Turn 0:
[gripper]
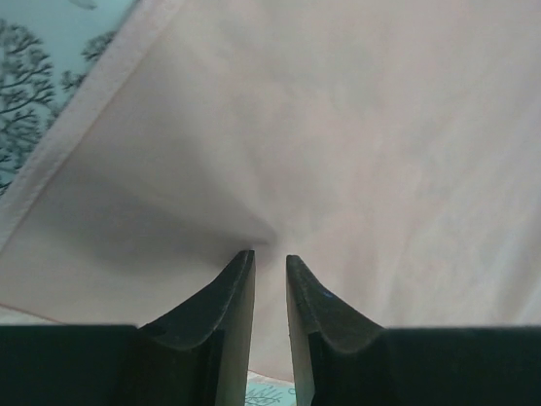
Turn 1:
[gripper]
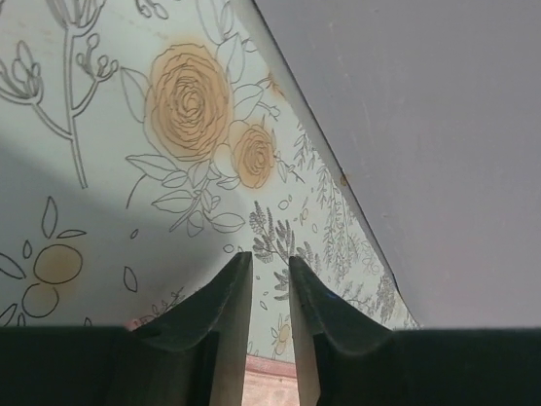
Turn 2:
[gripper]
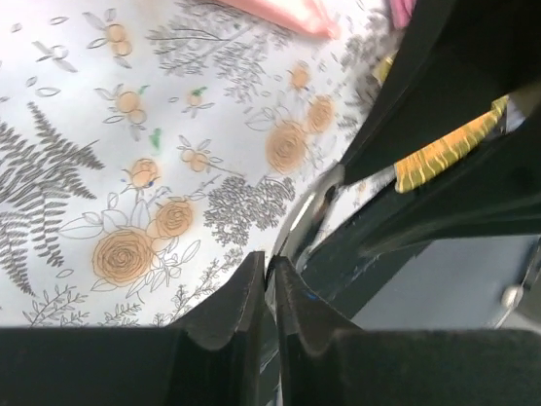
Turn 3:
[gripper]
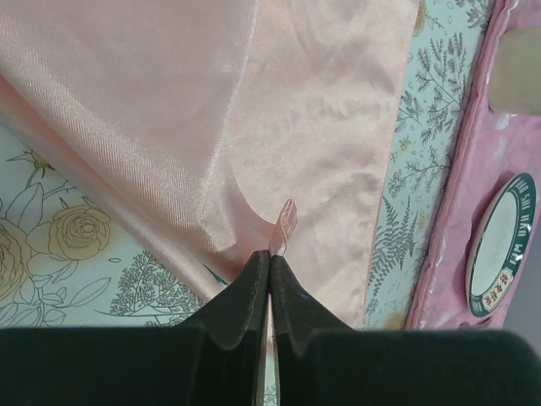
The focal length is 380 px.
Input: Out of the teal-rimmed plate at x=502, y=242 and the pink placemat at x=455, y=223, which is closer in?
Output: the pink placemat
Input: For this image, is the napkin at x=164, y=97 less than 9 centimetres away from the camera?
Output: no
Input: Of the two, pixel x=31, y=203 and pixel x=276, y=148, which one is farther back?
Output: pixel x=276, y=148
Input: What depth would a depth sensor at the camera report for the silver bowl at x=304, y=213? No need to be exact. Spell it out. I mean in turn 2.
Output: fourteen centimetres
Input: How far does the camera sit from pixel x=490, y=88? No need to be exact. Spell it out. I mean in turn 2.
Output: fifteen centimetres
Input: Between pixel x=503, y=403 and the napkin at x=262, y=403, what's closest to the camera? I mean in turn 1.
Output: pixel x=503, y=403
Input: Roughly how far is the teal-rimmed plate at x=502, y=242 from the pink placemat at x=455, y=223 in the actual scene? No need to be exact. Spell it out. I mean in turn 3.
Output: twenty centimetres
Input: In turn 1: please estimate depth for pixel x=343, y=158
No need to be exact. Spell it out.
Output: twenty-six centimetres
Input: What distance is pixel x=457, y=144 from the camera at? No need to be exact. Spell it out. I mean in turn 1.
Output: twenty centimetres
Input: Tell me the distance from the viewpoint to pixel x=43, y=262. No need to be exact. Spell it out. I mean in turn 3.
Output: seventeen centimetres
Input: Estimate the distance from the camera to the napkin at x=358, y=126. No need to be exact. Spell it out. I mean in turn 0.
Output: fourteen centimetres
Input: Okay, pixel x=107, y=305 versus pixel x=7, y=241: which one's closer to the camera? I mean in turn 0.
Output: pixel x=7, y=241
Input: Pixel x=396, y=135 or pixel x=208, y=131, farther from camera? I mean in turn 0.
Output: pixel x=396, y=135
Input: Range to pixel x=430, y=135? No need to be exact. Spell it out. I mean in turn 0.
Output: fifteen centimetres
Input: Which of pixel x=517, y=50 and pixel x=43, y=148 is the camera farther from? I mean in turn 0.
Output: pixel x=517, y=50
